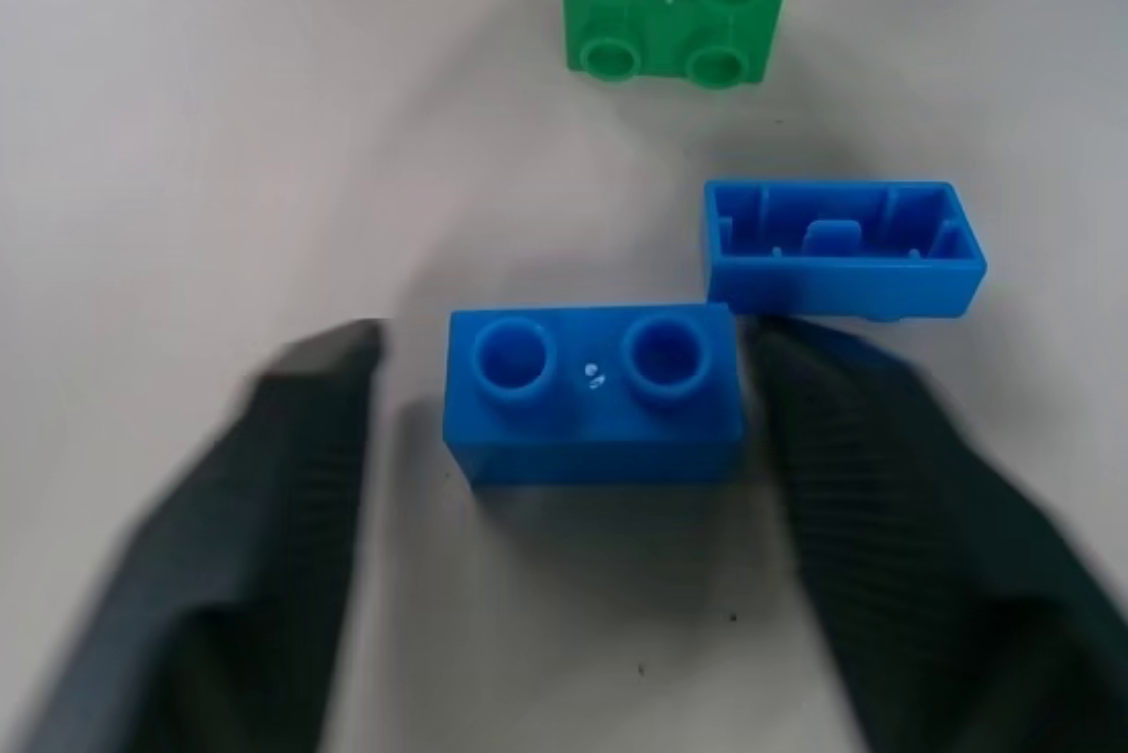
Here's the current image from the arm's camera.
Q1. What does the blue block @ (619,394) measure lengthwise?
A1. 31 mm

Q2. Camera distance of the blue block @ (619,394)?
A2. 85 mm

